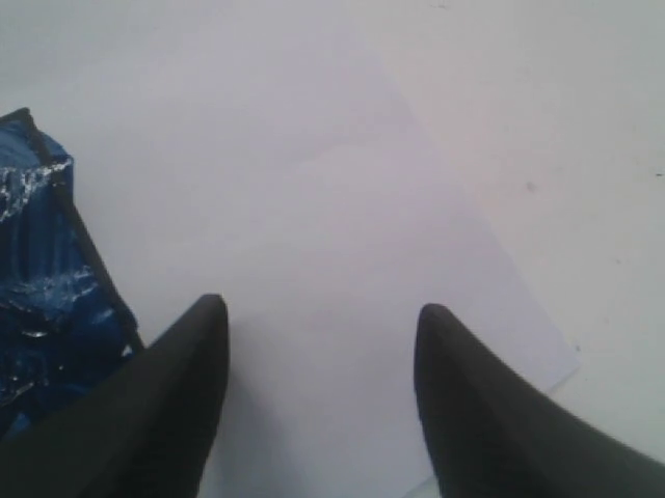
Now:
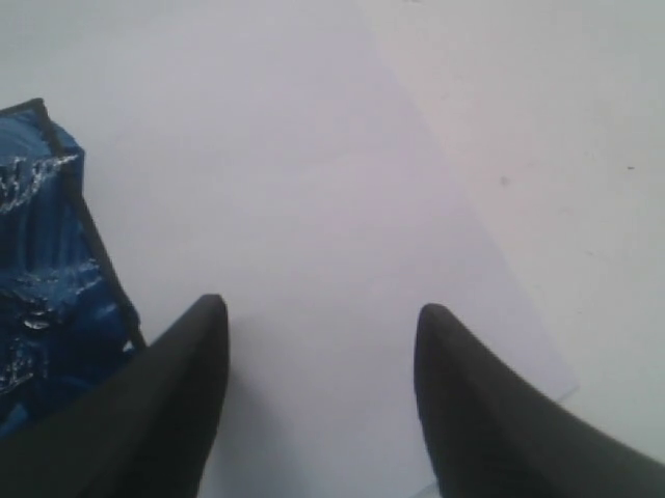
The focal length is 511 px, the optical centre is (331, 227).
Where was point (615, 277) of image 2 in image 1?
[643, 285]
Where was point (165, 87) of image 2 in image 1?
[192, 93]
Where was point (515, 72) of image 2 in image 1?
[541, 77]
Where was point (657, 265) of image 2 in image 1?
out of view
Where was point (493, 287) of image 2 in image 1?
[519, 294]
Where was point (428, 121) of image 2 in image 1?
[453, 127]
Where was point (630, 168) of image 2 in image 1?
[657, 175]
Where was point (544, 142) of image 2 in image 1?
[571, 148]
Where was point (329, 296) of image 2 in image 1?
[354, 301]
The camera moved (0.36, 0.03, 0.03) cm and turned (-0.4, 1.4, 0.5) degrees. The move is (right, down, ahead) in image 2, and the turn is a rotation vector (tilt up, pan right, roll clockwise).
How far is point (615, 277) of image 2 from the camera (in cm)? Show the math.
In image 1: (643, 285)
Lens distortion: small
Corrected for the turn = (643, 285) rotated by (0.4, -1.4, -0.5) degrees = (626, 278)
Disparity in x = 626 − 615 = 11 px
Pixels from centre = 626 − 331 = 295 px
Depth = (focal length × move right − pixels from centre × move ahead) ÷ disparity = (511 × 0.36 − 295 × 0.03) ÷ 11 = (183.96 − 8.85) ÷ 11 = 175.11 ÷ 11 = 15.9 cm
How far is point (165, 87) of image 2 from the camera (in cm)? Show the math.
In image 1: (192, 93)
Lens distortion: small
Corrected for the turn = (192, 93) rotated by (0.4, -1.4, -0.5) degrees = (177, 90)
Disparity in x = 177 − 165 = 12 px
Pixels from centre = 177 − 331 = -154 px
Depth = (focal length × move right − pixels from centre × move ahead) ÷ disparity = (511 × 0.36 − (-154) × 0.03) ÷ 12 = (183.96 − (-4.62)) ÷ 12 = 188.58 ÷ 12 = 15.7 cm
